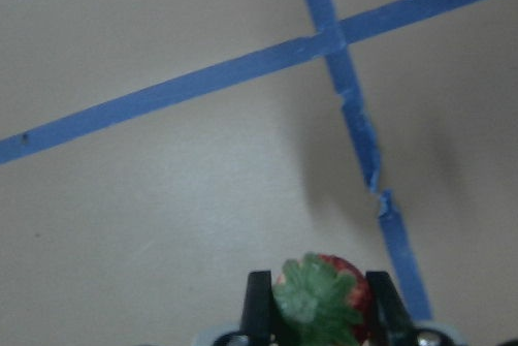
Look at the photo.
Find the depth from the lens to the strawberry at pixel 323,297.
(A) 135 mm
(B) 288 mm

A

